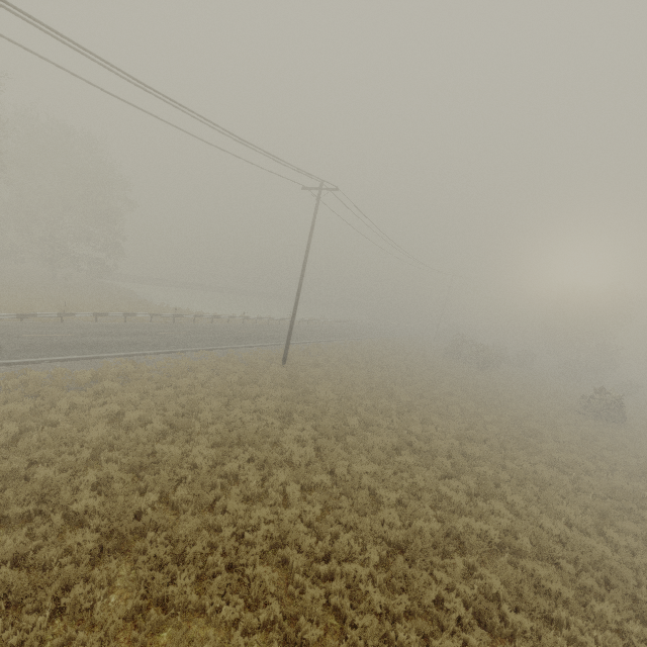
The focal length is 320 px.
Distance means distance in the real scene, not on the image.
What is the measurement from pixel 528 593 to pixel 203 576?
7054 millimetres

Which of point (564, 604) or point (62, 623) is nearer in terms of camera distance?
point (62, 623)

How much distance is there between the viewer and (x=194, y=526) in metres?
7.19

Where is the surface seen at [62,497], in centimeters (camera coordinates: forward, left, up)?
(748, 605, -403)

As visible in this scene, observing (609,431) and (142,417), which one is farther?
(609,431)

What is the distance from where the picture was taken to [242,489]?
8.98m

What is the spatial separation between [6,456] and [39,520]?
3.29 metres

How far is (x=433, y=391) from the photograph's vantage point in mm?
23406

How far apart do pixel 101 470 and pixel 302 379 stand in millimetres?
11054

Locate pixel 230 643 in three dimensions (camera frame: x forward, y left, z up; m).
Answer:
(5.55, 1.59, -5.49)

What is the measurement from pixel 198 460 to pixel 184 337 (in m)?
15.6

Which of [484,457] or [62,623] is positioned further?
[484,457]

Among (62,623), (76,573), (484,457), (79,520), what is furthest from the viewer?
(484,457)

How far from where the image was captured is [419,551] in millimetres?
7832

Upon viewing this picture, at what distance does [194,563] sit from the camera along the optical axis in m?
6.71

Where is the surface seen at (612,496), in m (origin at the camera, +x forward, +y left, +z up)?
(13.28, -11.85, -7.12)

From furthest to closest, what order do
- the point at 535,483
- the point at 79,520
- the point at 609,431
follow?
the point at 609,431, the point at 535,483, the point at 79,520

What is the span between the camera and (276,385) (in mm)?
18578

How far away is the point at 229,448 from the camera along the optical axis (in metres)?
10.8

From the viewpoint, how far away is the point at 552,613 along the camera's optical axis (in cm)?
713

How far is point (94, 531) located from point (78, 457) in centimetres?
309
